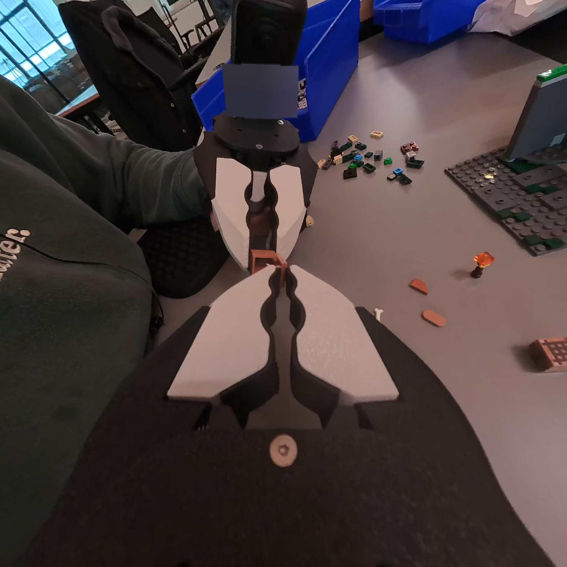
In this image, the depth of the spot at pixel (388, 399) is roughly six centimetres.
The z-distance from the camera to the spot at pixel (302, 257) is twenty-six centimetres.
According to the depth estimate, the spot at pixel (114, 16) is ninety-four centimetres from the camera.
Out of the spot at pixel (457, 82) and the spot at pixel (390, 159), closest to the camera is the spot at pixel (390, 159).
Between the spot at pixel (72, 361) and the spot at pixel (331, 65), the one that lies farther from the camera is the spot at pixel (331, 65).
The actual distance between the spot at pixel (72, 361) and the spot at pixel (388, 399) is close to twenty-three centimetres.
